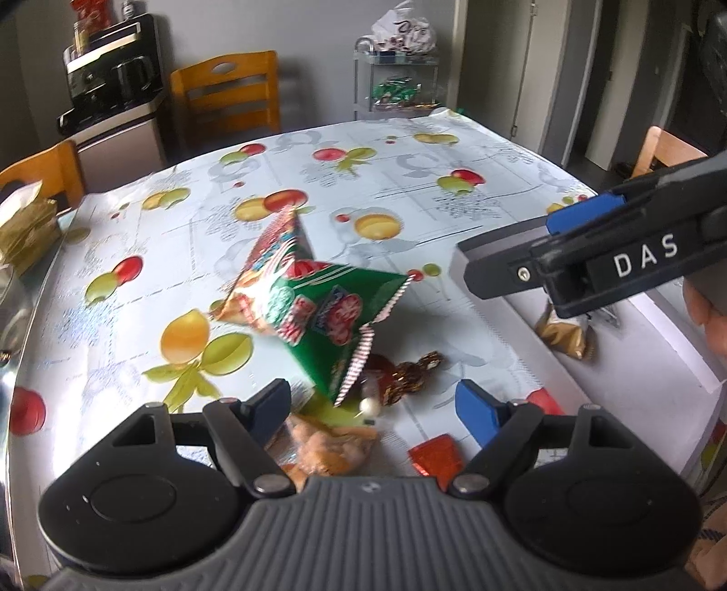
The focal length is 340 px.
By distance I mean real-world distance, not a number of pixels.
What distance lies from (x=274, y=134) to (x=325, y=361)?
1.282 m

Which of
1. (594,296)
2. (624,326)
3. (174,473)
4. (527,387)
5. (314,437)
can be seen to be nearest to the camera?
(174,473)

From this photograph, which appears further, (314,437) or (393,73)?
(393,73)

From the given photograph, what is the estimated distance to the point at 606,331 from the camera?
0.288 m

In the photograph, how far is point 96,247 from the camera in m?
0.373

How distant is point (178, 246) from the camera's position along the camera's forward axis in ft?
1.215

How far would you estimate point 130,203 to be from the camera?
1.484 ft

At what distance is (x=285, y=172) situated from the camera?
0.492 meters

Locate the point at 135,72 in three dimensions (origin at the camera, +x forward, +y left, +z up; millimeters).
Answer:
(773, 840, 829)

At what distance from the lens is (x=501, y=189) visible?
0.473 meters

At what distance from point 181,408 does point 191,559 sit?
0.778ft

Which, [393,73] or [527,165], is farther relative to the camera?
[393,73]

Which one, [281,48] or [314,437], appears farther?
[281,48]

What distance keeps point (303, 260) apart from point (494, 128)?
267.4 cm

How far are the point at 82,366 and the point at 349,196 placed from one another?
0.389m

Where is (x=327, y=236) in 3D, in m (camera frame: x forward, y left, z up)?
(0.381, 0.048, 0.077)

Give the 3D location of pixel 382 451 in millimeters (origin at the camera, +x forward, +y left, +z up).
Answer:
(221, -9, -103)

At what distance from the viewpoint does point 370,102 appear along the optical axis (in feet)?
4.273

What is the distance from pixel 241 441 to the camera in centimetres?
7.5

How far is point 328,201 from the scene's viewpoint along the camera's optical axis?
1.424 ft

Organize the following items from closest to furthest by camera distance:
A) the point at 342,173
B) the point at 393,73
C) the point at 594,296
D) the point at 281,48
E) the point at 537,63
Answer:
the point at 594,296, the point at 342,173, the point at 281,48, the point at 393,73, the point at 537,63

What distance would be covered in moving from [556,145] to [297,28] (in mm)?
2066

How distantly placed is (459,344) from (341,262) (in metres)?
0.149
